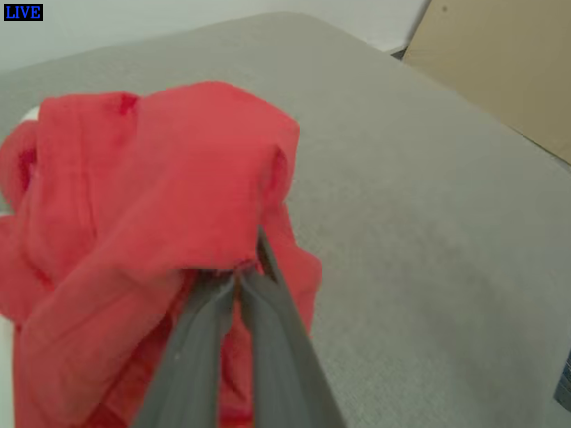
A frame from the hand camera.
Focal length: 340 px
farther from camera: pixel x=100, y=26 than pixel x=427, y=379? yes
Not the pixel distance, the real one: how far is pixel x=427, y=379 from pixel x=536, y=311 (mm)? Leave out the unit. 138
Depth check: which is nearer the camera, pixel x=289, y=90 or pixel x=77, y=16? pixel x=289, y=90
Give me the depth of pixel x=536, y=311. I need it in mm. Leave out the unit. 290
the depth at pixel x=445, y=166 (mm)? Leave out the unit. 371
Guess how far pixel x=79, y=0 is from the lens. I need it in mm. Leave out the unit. 421
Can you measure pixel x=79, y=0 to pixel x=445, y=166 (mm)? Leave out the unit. 509
